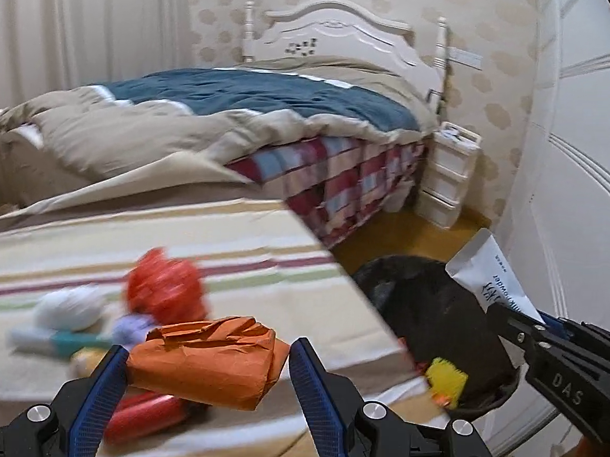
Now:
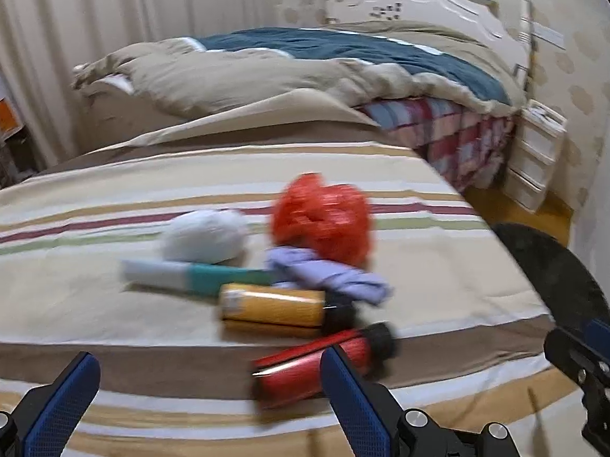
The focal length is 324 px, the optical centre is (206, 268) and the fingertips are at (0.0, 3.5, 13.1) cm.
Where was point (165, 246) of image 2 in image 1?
[40, 318]
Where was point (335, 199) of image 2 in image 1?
[169, 274]
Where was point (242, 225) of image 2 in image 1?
[98, 297]
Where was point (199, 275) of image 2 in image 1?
[62, 342]
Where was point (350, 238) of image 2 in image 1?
[183, 305]
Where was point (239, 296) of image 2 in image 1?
[87, 360]
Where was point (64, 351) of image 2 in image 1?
out of view
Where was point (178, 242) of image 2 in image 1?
[48, 315]
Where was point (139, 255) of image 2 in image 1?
[23, 324]
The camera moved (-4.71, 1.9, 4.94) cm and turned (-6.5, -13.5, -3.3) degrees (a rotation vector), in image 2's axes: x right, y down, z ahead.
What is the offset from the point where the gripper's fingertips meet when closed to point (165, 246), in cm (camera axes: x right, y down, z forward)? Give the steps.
Same point in image 1: (40, 318)
Lens distortion: too large to triangulate
Depth by eye ≈ 19.1 cm
Right of the camera = (x − centre x) × depth ÷ focal length = (165 − 206) × 19.1 ÷ 324 = -2.4 cm
Down from the camera = (y − centre y) × depth ÷ focal length = (246 − 268) × 19.1 ÷ 324 = -1.3 cm
From the fingertips = (right, down, depth) − fingertips = (-2.4, -1.3, 19.1) − (0.0, 3.5, 13.1) = (-2.4, -4.8, 6.0) cm
Between the fingers? no
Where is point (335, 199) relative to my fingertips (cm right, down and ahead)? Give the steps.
Same point in image 1: (169, 274)
Lens distortion: too large to triangulate
Depth by eye ≈ 17.7 cm
Right of the camera ≈ 7.6 cm
Down from the camera ≈ -4.1 cm
From the fingertips = (right, down, depth) − fingertips = (7.6, -4.1, 17.7) − (0.0, 3.5, 13.1) = (7.6, -7.6, 4.6) cm
Between the fingers? no
